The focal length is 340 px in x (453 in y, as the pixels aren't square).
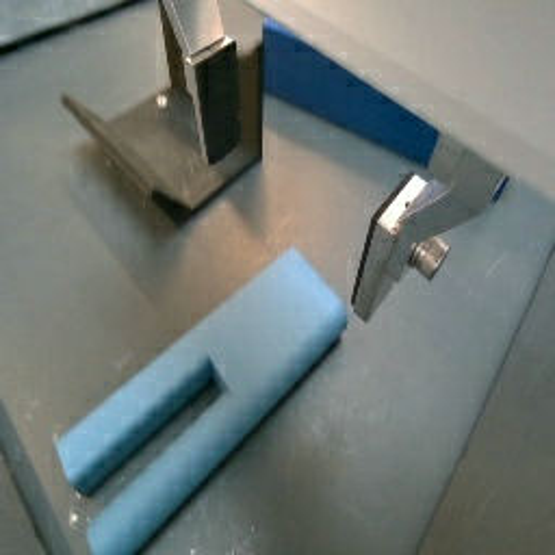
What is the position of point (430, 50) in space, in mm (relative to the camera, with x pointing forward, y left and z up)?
(67, -32, 34)

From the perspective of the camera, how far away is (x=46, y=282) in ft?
0.729

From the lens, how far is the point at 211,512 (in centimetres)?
16.2

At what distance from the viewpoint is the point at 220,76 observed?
140mm

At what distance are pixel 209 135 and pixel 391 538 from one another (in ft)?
0.537

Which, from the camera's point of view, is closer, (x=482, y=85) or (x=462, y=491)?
(x=482, y=85)

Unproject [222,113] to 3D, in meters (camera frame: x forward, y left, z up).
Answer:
(0.148, 0.021, 0.054)

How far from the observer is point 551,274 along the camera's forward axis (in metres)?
0.225

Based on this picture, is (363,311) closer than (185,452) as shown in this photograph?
Yes

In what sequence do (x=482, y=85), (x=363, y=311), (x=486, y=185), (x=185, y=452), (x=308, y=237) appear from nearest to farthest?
(x=482, y=85)
(x=486, y=185)
(x=363, y=311)
(x=185, y=452)
(x=308, y=237)

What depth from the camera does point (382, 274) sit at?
0.389ft

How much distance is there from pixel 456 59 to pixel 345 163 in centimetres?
23.4

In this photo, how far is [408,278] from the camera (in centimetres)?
23.5

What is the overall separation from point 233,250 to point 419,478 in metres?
0.154

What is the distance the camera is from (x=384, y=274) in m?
0.118

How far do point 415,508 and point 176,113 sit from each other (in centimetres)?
28.9

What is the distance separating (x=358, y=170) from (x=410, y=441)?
0.173m

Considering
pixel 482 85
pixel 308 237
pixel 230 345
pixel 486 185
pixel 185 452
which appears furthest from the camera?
pixel 308 237

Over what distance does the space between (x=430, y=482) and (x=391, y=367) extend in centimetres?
5.0

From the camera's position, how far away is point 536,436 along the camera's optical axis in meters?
0.156

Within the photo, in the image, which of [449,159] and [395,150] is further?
[395,150]

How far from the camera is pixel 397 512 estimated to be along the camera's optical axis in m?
0.164

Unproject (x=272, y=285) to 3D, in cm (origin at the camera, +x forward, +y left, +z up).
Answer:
(20.3, -0.1, -0.3)
